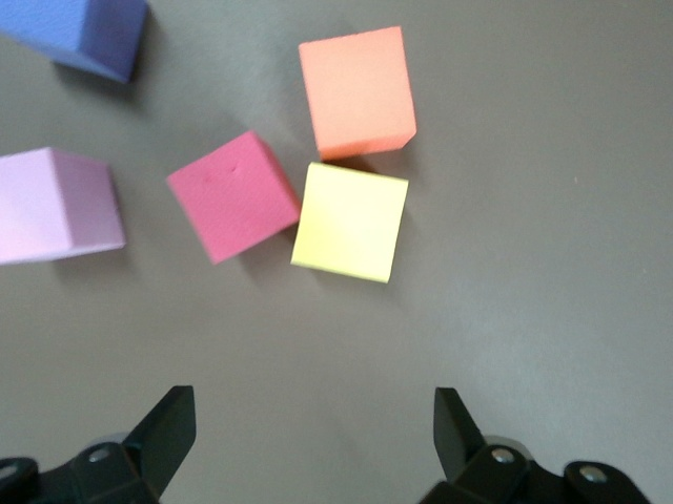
The distance separating the pink block seen at [237, 196] from the fingertips is 137 mm.
Relative to the gripper, the yellow block seen at [351, 210] is on the right.
With respect to the fingers, the light blue block seen at [92, 36] is located on the left.
To line the gripper up with the light blue block seen at [92, 36] in its own frame, it must move 189 mm up.
